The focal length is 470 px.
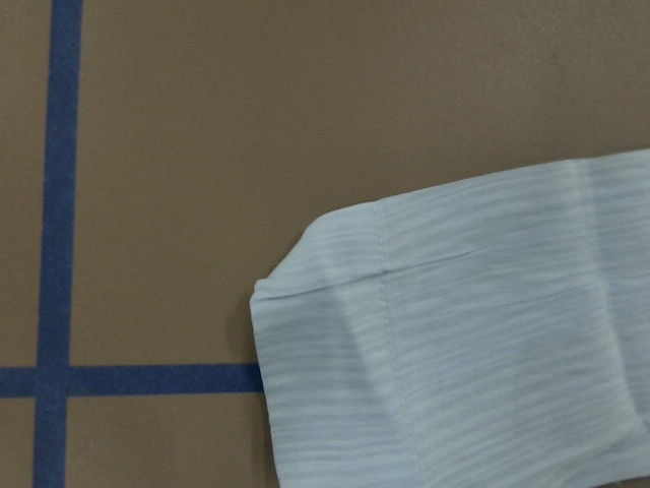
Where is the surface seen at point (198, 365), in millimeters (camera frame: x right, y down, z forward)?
(-43, 40, 160)

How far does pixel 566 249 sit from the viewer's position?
179 mm

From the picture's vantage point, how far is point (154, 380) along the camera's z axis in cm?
15.8

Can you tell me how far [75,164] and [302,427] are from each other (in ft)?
0.383

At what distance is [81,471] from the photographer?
0.153 meters

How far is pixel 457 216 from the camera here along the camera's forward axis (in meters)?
0.174

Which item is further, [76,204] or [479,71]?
[479,71]

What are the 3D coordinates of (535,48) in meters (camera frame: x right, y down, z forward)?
(0.082, -0.077, 0.184)

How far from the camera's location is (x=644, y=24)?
192mm

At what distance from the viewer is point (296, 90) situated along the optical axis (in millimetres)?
169

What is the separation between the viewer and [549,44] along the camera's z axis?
0.185 meters

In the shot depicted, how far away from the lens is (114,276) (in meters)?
0.157

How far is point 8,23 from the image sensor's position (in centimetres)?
15.6

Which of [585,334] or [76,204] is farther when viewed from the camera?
[585,334]

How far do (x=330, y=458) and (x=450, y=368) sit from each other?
5.2cm

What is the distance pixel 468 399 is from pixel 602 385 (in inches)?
2.13

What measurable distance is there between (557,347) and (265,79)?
0.476 feet

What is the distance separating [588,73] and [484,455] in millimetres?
152

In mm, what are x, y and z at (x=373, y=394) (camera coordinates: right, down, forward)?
(17, 52, 165)

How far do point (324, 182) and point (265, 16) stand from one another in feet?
0.206
